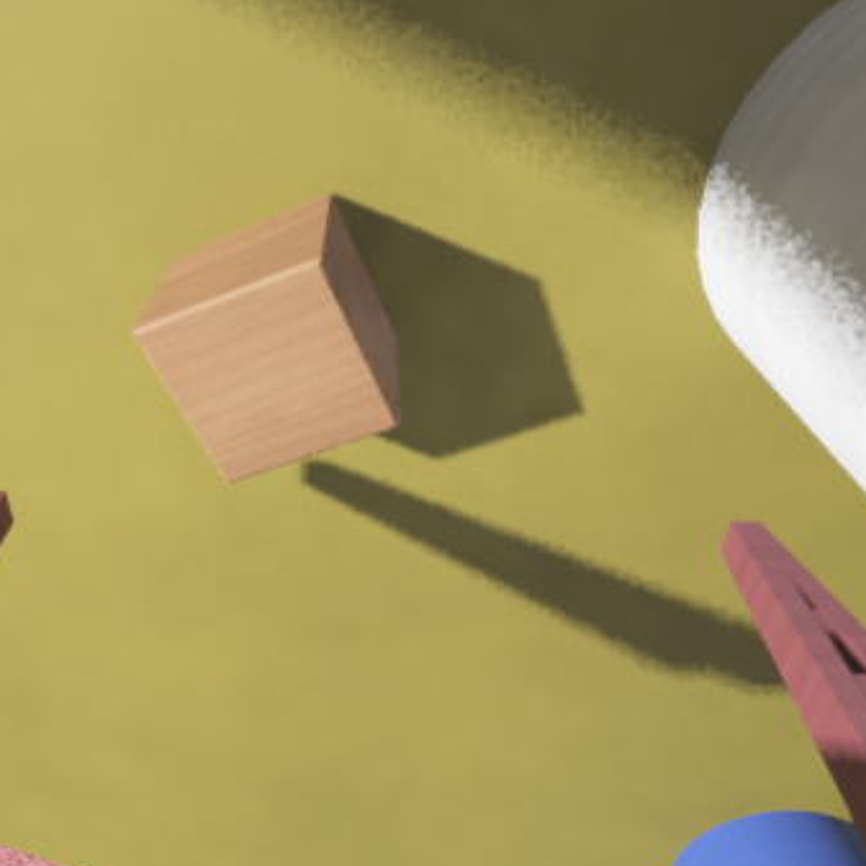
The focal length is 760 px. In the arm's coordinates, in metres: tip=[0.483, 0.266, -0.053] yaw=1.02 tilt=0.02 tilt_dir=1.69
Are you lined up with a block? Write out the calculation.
Block: pixel (273, 343)
Spot straight below the gripper: (366, 388)
Error right in the image ≈ -0.013 m
Error up in the image ≈ 0.024 m
Image right, in the arm's axes = (cos(yaw), sin(yaw)) = (cos(1.02), sin(1.02)) = (0.523, 0.852)
Image up, in the arm's axes = (-sin(yaw), cos(yaw)) = (-0.852, 0.523)
Move = error right · image right + error up · image up = -0.013 · (0.523, 0.852) + 0.024 · (-0.852, 0.523) = (-0.027, 0.001) m
New position = tip + move = (0.483, 0.266) + (-0.027, 0.001) = (0.456, 0.267) m
Length of the move = √((-0.027)² + 0.001²) = 0.027 m
Lined up (within 0.02 m)? 0.027 ≥ 0.02, so no
